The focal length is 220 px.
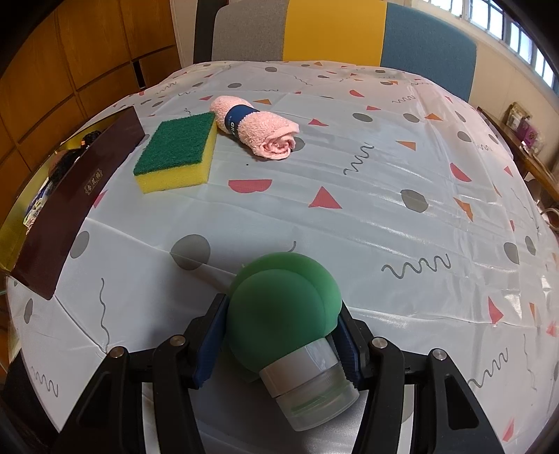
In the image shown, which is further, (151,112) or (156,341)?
(151,112)

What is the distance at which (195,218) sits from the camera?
0.157 meters

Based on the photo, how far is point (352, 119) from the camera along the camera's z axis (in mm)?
250

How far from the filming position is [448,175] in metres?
0.190

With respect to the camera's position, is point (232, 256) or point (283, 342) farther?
point (232, 256)

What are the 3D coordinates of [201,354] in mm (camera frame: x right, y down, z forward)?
(-29, 42, 71)

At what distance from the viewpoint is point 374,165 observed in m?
0.193

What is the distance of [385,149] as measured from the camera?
8.28 inches

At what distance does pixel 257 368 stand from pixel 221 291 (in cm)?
5.5

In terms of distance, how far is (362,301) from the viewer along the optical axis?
123 millimetres

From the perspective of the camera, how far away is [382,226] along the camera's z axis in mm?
153

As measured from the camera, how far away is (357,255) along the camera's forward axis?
5.54 inches

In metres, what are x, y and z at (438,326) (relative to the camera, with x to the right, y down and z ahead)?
(0.109, 0.056, 0.108)

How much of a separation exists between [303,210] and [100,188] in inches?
9.06

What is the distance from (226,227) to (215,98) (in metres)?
0.311

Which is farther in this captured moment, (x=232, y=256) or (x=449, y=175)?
(x=449, y=175)

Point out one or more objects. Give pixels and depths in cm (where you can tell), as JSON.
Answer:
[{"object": "rolled pink towel", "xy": [258, 127], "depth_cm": 17.6}, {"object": "green-and-yellow sponge", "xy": [177, 149], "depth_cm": 16.5}, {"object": "green foam-headed bottle", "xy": [279, 307], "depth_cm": 9.2}, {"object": "patterned tablecloth", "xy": [402, 167], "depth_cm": 19.3}, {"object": "side shelf", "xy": [533, 165]}]

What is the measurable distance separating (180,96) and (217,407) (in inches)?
19.77
